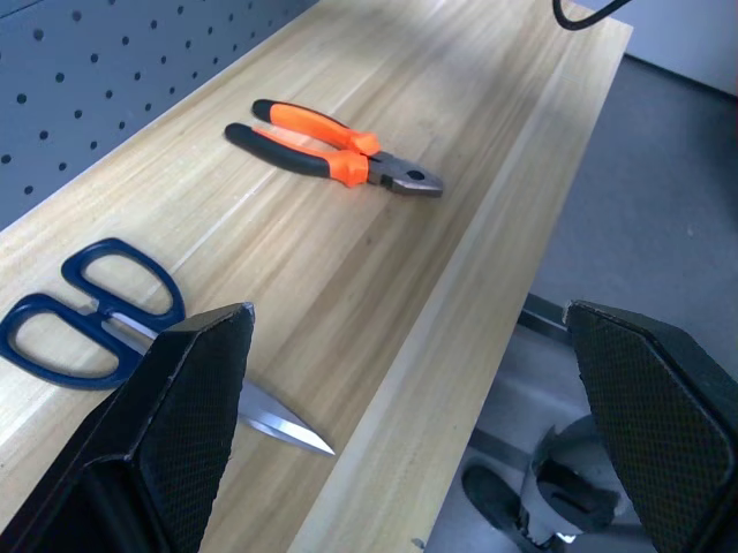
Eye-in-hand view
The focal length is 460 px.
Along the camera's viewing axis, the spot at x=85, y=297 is 9.7 in out.
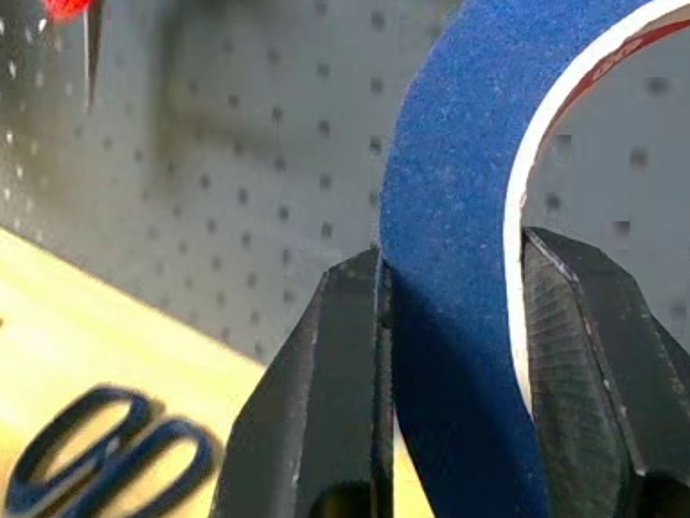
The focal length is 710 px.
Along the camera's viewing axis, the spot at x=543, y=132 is 3.7 in out.
